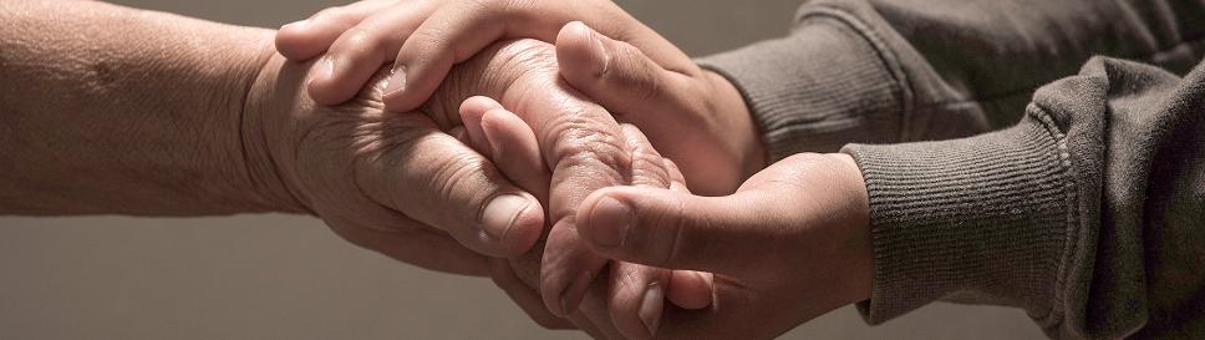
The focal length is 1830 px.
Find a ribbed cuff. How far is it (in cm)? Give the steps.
Location: (967, 221)
Opposite edges: (875, 248), (1072, 188)
Span in the image = √((1072 - 875)² + (248 - 188)²) = 206 px
Physical span ≈ 6.5 cm
Depth = focal length × physical span / span in the image = 1830 × 6.5 / 206 = 57.7 cm
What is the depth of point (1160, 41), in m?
0.759
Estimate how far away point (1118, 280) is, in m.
0.576
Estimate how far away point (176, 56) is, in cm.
69.0
